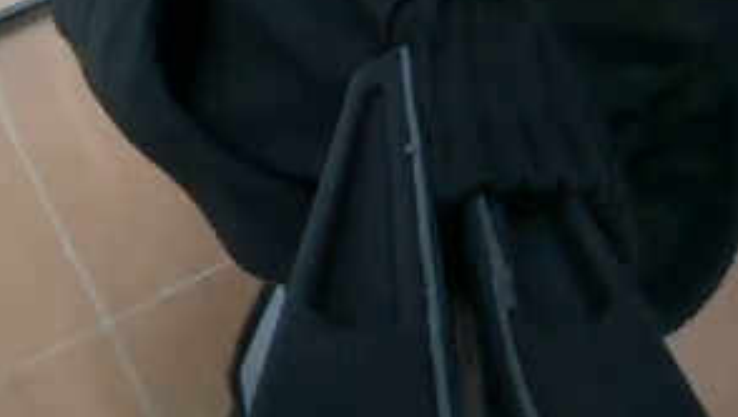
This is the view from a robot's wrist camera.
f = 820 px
[request] is the surface at [169, 352] closer than 1.7m to the camera
Reply YES or NO.
[reply] YES
[request] How far from the surface at [164, 337] is the surface at [6, 74]? Use a full sentence.
[reply] The actual distance between the surface at [6, 74] and the surface at [164, 337] is close to 0.46m.
[request] What's the depth to the surface at [199, 408]? Use a full sentence.
[reply] Along the camera's viewing axis, the surface at [199, 408] is 1.29m out.
[request] How far away does the surface at [6, 74] sit from the point where this was shot? Use a full sentence.
[reply] In camera coordinates, the surface at [6, 74] has a depth of 1.20m.
[request] From this vantage point, how far off is the surface at [109, 202]? Tell me briefly.
[reply] The camera depth at the surface at [109, 202] is 1.25m.
[request] What's the camera depth reading for the surface at [74, 340]? Use a full sentence.
[reply] The estimated depth of the surface at [74, 340] from the camera is 1.24m.
[request] From this vantage point, how far off is the surface at [66, 320]? Tell me briefly.
[reply] The surface at [66, 320] sits 1.24m from the camera.
